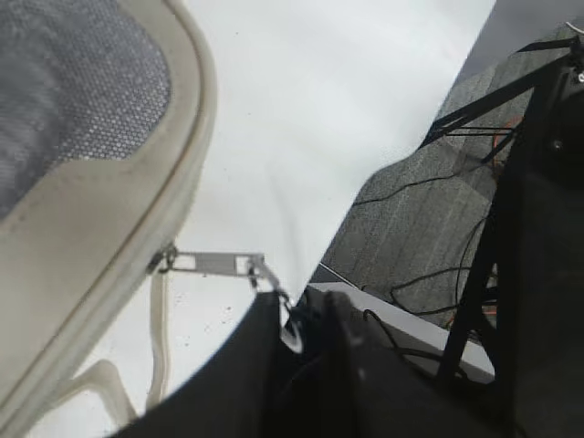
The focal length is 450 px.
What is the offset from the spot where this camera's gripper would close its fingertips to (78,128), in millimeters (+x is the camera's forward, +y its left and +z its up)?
(2, 60, 56)

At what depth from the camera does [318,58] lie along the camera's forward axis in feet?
1.04

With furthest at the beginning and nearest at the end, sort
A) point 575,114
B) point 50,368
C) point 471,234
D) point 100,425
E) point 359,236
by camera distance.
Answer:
point 471,234
point 359,236
point 575,114
point 100,425
point 50,368

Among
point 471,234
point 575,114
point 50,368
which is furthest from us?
point 471,234

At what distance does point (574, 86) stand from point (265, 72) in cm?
23.5

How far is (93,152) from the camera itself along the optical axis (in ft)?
0.40

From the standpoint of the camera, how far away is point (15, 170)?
0.11 m

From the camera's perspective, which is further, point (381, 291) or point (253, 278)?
point (381, 291)

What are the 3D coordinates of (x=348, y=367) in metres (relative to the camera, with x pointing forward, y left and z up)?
(0.082, -0.010, -0.030)

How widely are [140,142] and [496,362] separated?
389mm

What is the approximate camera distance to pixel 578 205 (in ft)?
1.12

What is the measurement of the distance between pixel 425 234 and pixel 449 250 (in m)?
0.10

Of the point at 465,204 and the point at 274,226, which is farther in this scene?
the point at 465,204

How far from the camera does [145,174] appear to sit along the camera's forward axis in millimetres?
127

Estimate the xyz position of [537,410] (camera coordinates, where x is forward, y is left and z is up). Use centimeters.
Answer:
(37.9, -20.6, -17.3)

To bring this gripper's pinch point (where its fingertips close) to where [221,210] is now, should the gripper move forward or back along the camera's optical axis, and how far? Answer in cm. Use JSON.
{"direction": "forward", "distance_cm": 15.1}

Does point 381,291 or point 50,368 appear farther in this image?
point 381,291

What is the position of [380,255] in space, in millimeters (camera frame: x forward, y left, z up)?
(1280, -251, -148)

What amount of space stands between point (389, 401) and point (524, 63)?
1818 mm

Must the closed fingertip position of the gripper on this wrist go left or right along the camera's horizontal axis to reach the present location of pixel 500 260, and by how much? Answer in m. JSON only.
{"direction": "right", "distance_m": 0.170}

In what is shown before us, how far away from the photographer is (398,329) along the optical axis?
2.231 feet

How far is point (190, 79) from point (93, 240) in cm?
5.4

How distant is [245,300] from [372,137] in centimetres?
14.9

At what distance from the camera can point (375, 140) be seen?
1.070 ft

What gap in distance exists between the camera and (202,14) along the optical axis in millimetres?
289

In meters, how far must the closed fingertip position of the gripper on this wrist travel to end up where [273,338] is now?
0.03

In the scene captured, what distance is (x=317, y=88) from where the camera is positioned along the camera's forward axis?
0.31 m
